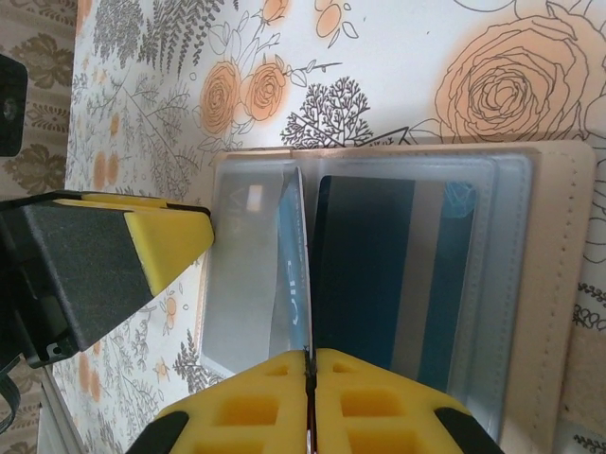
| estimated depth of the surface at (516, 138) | 0.09 meters |
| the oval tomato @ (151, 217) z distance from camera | oval tomato not found |
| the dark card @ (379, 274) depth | 0.11 meters |
